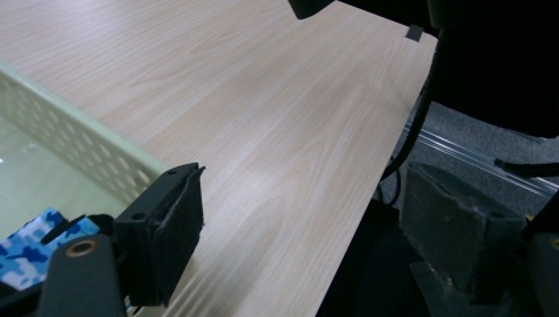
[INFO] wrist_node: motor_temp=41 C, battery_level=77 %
Estimate the distance from the camera to the basket wall at (79, 141).
Answer:
180 millimetres
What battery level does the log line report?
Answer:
The log line reports a battery level of 77 %.
Please estimate how far the spot at pixel (350, 167) lies from the basket wall at (79, 141).
Answer:
211 millimetres
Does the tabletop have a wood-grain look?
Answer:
Yes, it does.
Compared with the spot at pixel (216, 233), is the spot at pixel (350, 167) farther from the camera? Reply YES or NO.
Answer:
YES
which is nearer, the spot at pixel (315, 17) or the spot at pixel (259, 131)
Answer:
the spot at pixel (259, 131)
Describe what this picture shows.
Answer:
Between two dark gripper fingers is a light wood-grain table with a pale green basket holding a blue camouflage-patterned item, with black equipment and a dark grey floor to the right.
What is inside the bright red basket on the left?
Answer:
The basket is pale green, not red; it holds a blue camouflage-patterned item.
